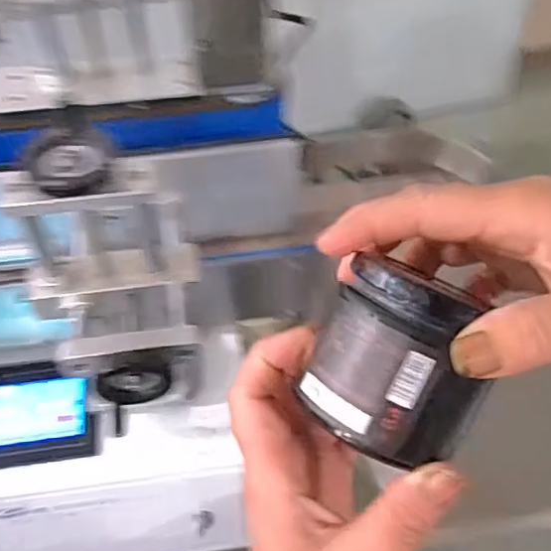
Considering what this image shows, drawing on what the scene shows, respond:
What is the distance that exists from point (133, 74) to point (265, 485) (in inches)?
24.00

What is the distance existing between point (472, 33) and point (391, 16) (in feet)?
1.072

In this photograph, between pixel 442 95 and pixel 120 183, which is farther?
pixel 442 95

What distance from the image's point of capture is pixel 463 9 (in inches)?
87.04

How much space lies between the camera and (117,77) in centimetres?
70.8

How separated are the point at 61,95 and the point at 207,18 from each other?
205 millimetres

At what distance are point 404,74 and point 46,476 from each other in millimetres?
1953

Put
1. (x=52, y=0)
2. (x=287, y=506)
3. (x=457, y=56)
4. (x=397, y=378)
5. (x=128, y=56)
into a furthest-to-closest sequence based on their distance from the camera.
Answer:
(x=457, y=56), (x=128, y=56), (x=52, y=0), (x=287, y=506), (x=397, y=378)

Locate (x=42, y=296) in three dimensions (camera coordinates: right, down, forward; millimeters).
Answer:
(-228, 20, 556)

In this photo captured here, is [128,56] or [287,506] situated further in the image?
[128,56]

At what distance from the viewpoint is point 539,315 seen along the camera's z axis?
0.185 m

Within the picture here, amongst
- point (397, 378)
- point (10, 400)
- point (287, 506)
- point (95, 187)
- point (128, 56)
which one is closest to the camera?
point (397, 378)

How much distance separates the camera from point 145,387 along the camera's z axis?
0.531 meters

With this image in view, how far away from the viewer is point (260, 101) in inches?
28.34

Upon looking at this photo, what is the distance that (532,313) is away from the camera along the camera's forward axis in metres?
0.186

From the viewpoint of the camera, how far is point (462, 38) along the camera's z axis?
7.384ft

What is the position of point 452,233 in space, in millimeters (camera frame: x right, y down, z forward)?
(63, -15, 214)

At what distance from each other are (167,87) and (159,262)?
0.266 meters

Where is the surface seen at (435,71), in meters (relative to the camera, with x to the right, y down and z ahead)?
(0.599, -0.769, 2.254)

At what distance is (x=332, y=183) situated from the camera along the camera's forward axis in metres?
0.843

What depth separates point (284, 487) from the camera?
222 mm

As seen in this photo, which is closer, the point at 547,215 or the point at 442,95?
the point at 547,215
